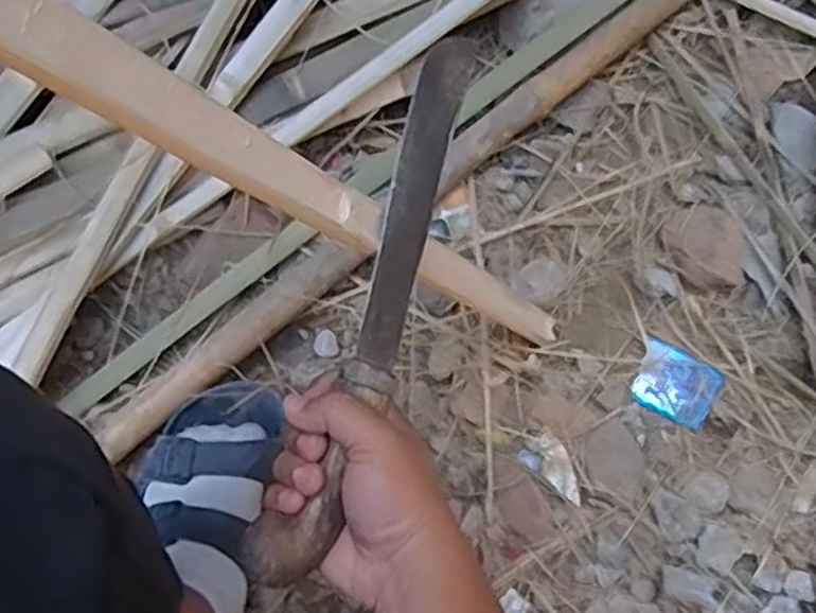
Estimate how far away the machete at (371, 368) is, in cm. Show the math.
Endpoints: (475, 48), (273, 588)
True size ≈ 32.9 cm
Size in pixels = √((475 - 273)² + (588 - 48)²) = 577 px
Focal length ≈ 770 px
Distance = focal length · true size / size in pixels = 770 · 32.9 / 577 = 43.9 cm
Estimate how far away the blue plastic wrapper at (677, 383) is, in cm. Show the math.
Endpoints: (640, 367), (713, 403)
True size ≈ 7.6 cm
Size in pixels = √((713 - 640)² + (403 - 367)²) = 81 px
Distance = focal length · true size / size in pixels = 770 · 7.6 / 81 = 72.2 cm
